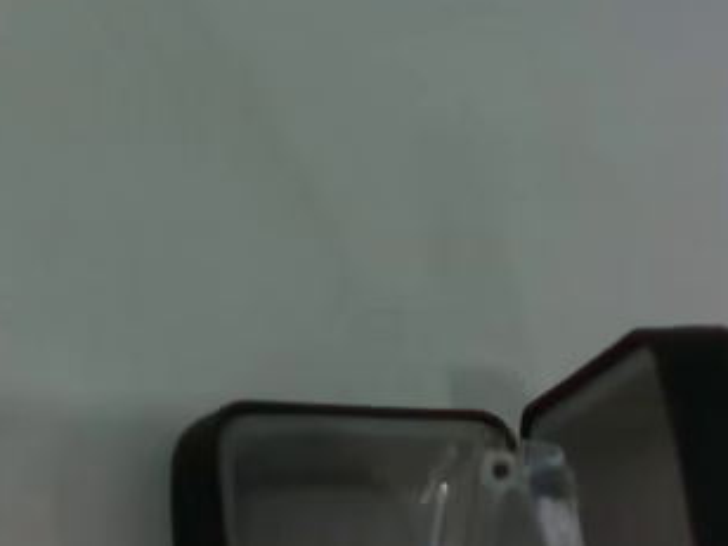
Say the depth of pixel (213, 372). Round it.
About 23 centimeters.
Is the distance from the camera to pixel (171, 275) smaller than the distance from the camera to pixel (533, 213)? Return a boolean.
True
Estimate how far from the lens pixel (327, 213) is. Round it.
About 26 centimeters.
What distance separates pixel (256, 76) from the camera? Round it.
About 25 centimeters.
